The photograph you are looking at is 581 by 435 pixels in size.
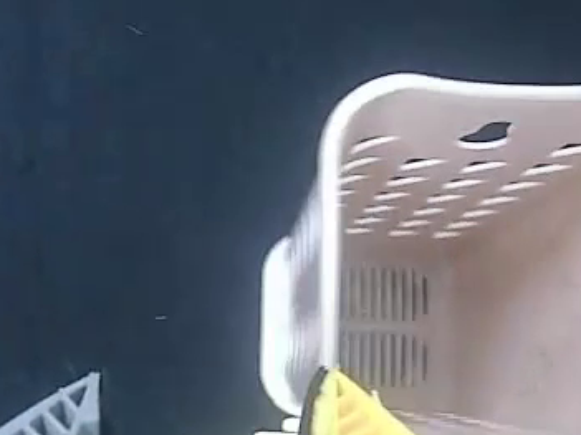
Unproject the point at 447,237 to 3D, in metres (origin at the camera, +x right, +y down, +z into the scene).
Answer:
(0.058, 0.008, 0.294)

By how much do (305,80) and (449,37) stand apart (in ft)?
0.202

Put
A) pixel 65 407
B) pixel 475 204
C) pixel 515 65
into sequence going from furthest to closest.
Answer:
pixel 515 65 > pixel 475 204 > pixel 65 407

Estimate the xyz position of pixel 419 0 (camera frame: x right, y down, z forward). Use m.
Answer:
(0.052, -0.089, 0.333)

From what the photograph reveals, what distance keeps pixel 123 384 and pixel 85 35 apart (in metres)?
0.148

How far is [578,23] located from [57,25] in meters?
0.216

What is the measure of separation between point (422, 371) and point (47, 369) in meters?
0.150

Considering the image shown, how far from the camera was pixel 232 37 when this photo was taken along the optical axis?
32.4 cm

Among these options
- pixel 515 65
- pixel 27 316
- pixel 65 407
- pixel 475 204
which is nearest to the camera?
pixel 65 407

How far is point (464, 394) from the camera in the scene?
30.0 cm

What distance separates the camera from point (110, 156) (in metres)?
0.308

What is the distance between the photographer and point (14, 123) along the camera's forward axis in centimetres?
30.8

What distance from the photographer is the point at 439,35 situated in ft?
1.086

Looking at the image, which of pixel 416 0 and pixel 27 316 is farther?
pixel 416 0

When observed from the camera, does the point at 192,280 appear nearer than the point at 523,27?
Yes

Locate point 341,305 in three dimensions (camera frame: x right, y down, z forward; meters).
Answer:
(0.021, 0.035, 0.307)

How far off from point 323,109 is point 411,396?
0.121 meters

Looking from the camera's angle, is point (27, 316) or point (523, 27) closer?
point (27, 316)

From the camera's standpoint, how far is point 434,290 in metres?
0.315

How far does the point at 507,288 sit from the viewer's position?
0.905 feet

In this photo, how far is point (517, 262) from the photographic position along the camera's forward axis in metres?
0.270

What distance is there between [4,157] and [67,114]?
1.26 inches

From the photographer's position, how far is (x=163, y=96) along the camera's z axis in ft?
1.034
